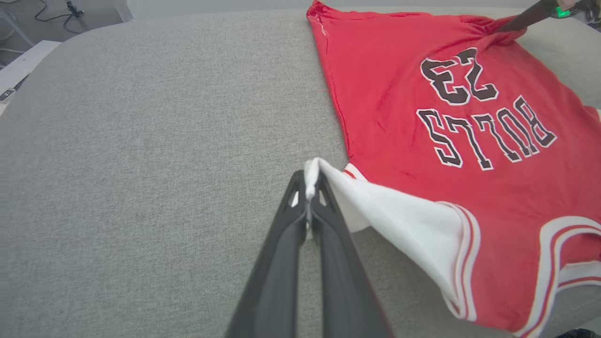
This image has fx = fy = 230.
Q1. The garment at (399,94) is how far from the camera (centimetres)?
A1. 23.7 centimetres.

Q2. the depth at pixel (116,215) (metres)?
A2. 0.172 metres.

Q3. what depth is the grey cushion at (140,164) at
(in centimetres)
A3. 19.5 centimetres.

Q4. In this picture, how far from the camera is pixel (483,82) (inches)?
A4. 10.0 inches.

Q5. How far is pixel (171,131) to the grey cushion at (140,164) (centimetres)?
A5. 3.9 centimetres.

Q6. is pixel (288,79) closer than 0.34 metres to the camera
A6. Yep.

